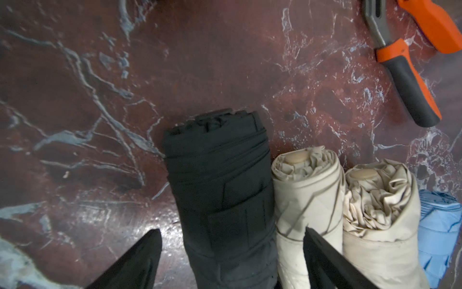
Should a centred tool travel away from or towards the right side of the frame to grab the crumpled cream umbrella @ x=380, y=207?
Towards.
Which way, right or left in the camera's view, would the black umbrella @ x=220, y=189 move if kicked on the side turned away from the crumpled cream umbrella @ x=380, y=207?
Right.
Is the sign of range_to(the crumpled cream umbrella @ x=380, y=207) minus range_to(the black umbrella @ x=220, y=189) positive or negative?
Positive.
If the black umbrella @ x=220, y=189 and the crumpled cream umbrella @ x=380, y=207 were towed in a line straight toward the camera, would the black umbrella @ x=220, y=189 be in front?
Yes.
